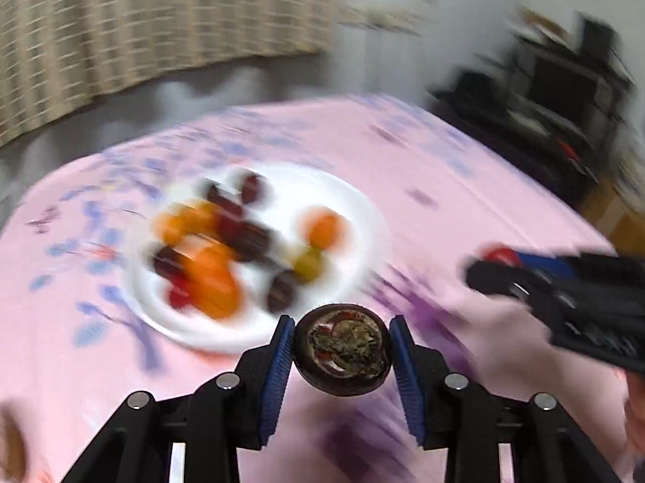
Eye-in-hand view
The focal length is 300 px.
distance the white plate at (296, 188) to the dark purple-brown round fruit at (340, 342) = 0.280 m
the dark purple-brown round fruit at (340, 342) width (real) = 0.035 m
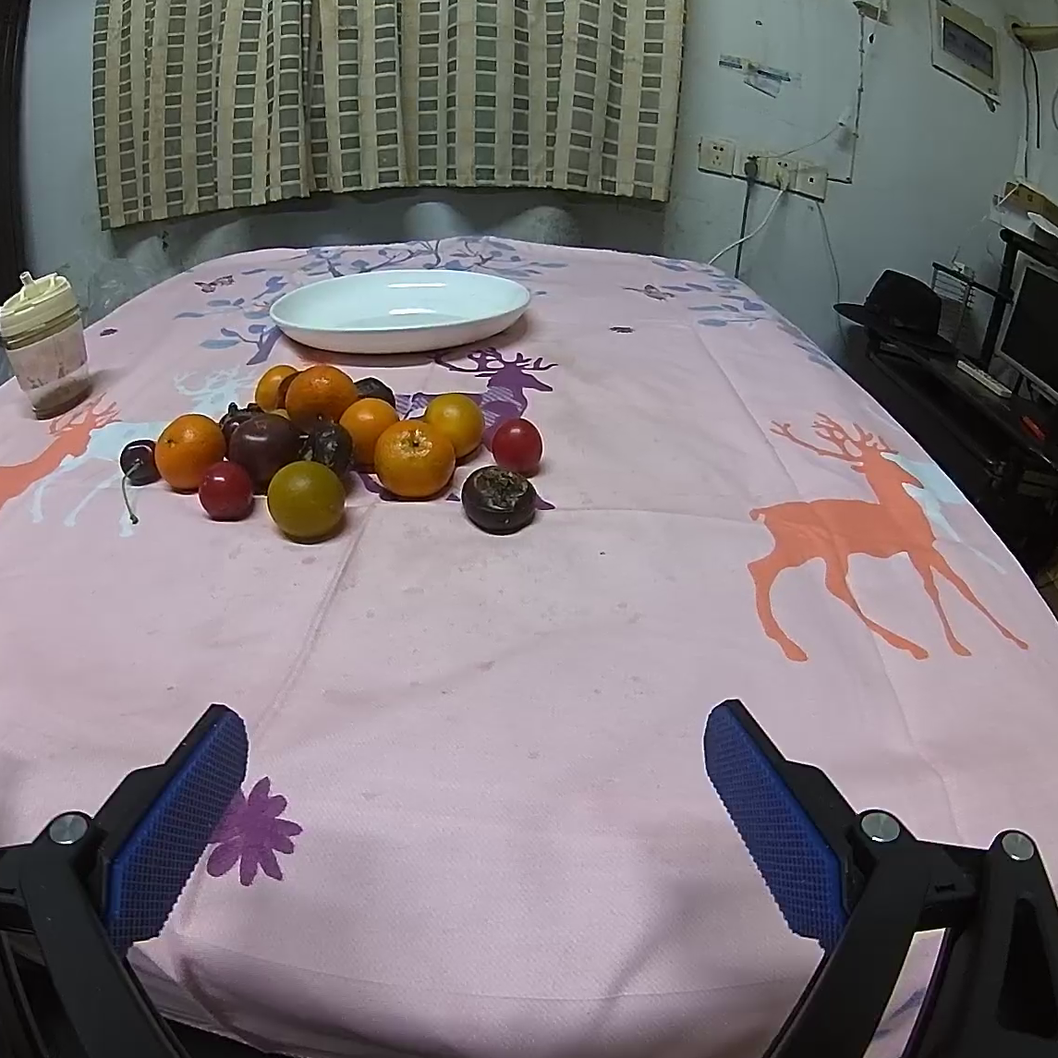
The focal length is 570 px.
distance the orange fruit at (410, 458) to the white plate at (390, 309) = 0.354 m
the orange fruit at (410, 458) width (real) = 0.041 m
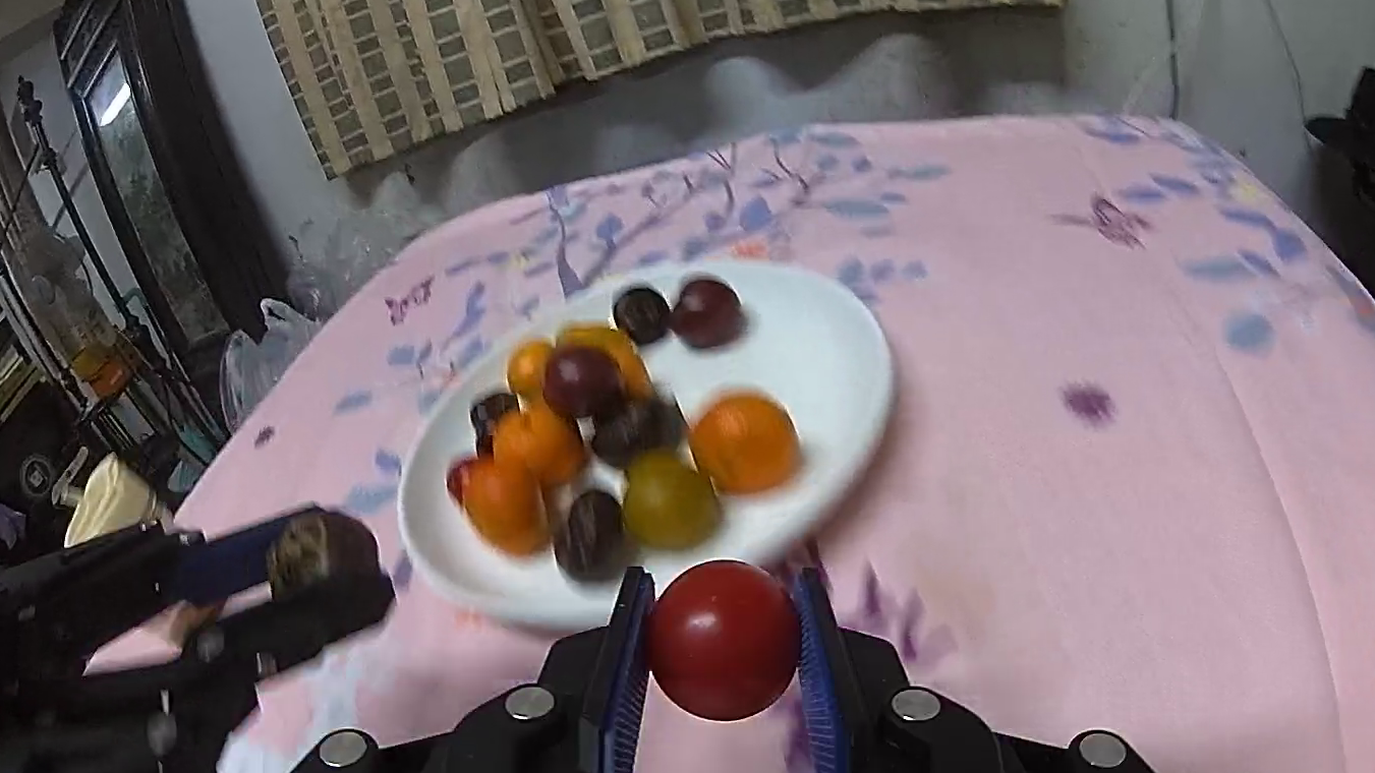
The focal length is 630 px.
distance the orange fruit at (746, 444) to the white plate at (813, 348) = 0.099 m
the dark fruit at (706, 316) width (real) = 0.039 m
